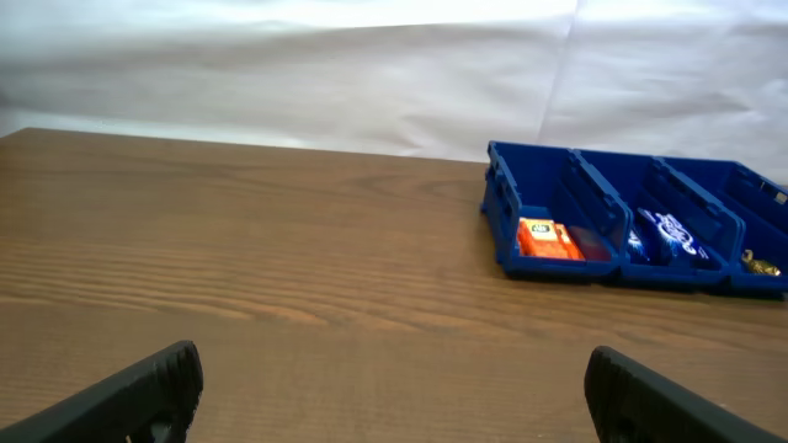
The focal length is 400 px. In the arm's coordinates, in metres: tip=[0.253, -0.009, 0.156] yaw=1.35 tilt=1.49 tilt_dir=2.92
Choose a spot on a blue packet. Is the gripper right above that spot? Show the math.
Blue packet: pixel (674, 250)
Spot straight below the gripper: below the image
Gap right in the image ≈ 0.258 m
Gap up in the image ≈ 0.249 m
Image right, in the arm's axes = (cos(yaw), sin(yaw)) = (cos(1.35), sin(1.35)) = (0.219, 0.976)
Image up, in the arm's axes = (-sin(yaw), cos(yaw)) = (-0.976, 0.219)
Move = gap right × image right + gap up × image up = 0.258 × (0.219, 0.976) + 0.249 × (-0.976, 0.219) = (-0.187, 0.306) m
Target = tip + move = (0.253, -0.009) + (-0.187, 0.306) = (0.066, 0.297) m
Length of the move = √((-0.187)² + 0.306²) = 0.359 m
Lined up (within 0.02 m)? 0.359 ≥ 0.02, so no
